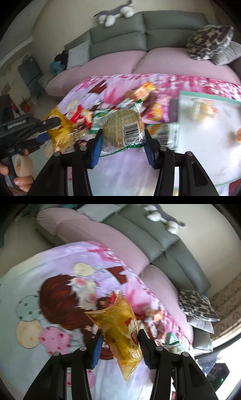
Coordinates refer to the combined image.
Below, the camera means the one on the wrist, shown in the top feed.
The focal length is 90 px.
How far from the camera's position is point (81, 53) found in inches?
41.63

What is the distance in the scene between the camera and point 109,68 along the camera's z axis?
1.885 feet

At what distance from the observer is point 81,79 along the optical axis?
2.178 feet

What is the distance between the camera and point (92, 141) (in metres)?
0.09

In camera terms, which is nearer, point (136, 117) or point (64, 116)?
point (136, 117)

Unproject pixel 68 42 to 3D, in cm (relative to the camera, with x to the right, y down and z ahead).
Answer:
(-101.2, -119.2, 120.6)

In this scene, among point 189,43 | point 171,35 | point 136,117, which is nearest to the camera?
point 136,117

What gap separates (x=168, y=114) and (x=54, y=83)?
131.7 centimetres

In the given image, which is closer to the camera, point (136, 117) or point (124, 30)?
point (136, 117)

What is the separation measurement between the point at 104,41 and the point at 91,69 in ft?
1.91

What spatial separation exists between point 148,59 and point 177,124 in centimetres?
49.5

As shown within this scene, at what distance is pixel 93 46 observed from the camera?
103.5 centimetres

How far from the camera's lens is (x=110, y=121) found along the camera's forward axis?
0.374 ft

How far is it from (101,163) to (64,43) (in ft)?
6.66

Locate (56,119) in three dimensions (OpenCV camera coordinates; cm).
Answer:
(-12.3, 2.4, 14.1)

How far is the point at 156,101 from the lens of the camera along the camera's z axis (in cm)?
20.3

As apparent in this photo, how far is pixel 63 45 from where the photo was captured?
1255mm

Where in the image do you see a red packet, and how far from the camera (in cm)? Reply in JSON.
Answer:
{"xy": [80, 116], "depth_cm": 23.3}
